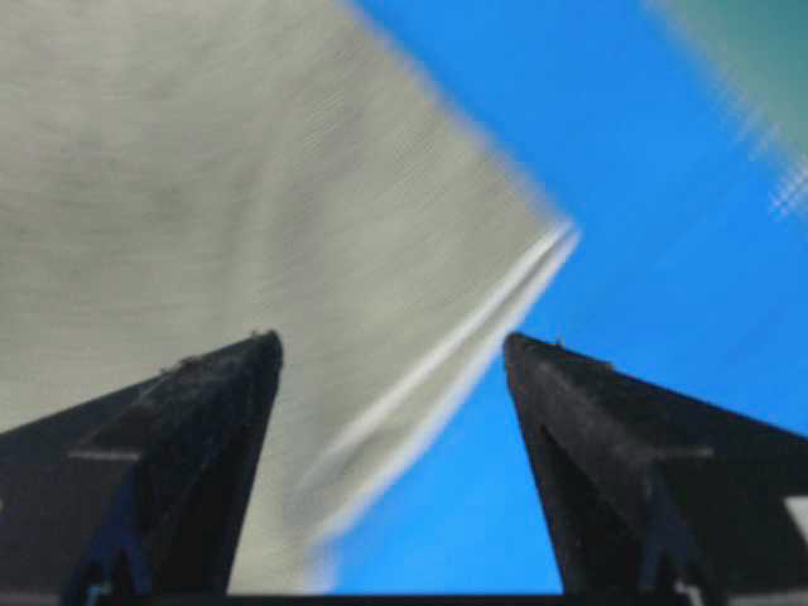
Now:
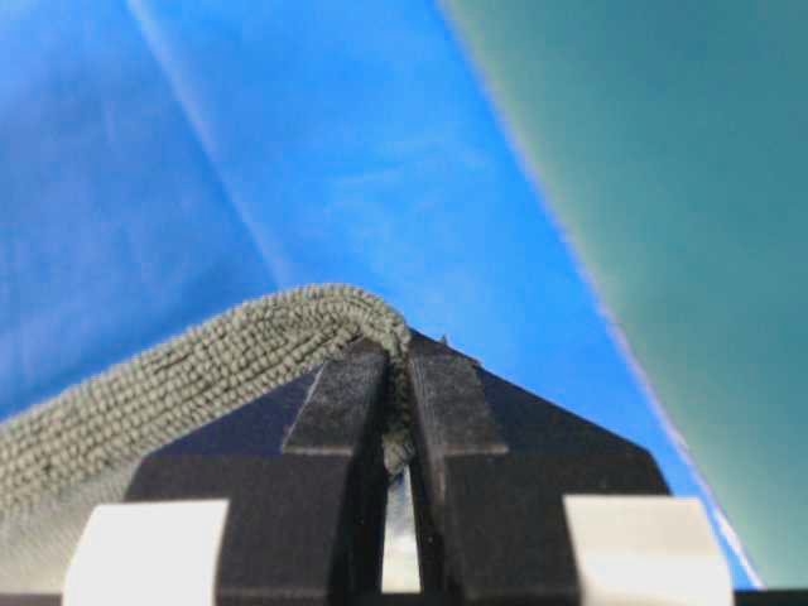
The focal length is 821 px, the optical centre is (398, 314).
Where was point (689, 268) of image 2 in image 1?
out of view
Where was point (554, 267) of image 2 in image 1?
out of view
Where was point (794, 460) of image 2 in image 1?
out of view
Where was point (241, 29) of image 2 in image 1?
out of view
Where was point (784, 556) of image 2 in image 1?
out of view
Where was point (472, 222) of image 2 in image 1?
out of view
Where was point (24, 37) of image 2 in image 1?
out of view
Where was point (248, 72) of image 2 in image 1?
out of view
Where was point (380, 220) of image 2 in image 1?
out of view
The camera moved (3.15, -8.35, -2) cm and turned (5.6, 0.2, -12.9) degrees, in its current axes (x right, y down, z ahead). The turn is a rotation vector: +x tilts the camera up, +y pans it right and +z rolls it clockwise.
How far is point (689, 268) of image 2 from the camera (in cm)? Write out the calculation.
In image 1: out of view, so can't triangulate
Depth ≈ 36.5 cm
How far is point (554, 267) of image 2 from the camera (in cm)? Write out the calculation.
In image 1: out of view, so can't triangulate
Depth ≈ 38.3 cm
